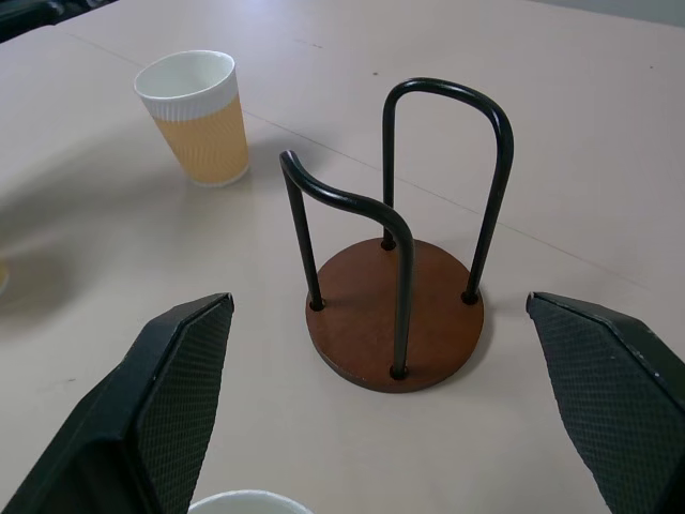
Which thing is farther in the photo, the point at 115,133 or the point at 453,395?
the point at 115,133

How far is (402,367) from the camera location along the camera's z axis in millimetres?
213

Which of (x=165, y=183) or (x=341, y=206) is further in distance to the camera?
(x=165, y=183)

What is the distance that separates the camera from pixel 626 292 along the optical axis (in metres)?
0.25

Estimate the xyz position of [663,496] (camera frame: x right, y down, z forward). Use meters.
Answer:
(0.048, 0.035, 0.062)

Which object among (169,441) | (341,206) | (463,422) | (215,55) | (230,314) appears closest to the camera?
(169,441)

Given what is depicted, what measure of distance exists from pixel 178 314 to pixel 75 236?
297mm

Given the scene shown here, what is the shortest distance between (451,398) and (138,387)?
18.7cm

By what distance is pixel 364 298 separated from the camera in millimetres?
254

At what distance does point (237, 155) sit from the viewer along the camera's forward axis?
33.5 cm

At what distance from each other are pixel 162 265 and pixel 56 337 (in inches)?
3.06

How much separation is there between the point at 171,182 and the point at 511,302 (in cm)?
28.0

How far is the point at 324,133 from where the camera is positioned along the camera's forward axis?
15.16 inches

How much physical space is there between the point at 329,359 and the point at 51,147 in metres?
0.36

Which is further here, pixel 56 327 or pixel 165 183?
pixel 165 183

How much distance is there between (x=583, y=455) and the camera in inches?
3.11

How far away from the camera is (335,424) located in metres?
0.21

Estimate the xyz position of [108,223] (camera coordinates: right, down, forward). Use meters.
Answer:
(-0.179, -0.027, 0.330)

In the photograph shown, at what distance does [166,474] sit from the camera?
6.5cm

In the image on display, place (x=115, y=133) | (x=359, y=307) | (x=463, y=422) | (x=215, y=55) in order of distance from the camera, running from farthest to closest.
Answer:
(x=115, y=133) → (x=215, y=55) → (x=359, y=307) → (x=463, y=422)

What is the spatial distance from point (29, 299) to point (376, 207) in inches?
10.77

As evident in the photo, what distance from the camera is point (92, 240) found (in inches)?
12.53

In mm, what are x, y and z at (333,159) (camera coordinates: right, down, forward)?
(-2, -84, 359)
